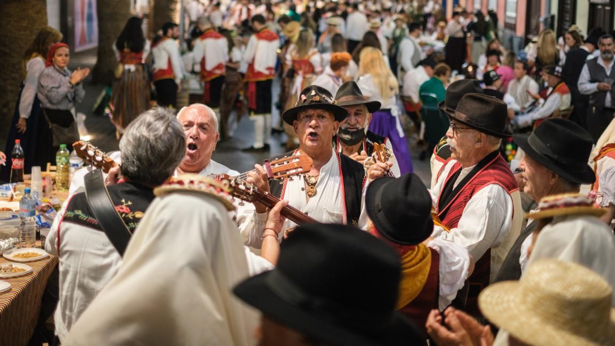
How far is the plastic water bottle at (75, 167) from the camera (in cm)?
709.8
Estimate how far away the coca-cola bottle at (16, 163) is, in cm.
703.9
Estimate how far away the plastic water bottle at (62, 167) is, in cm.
690.6
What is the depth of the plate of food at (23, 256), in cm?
515.2
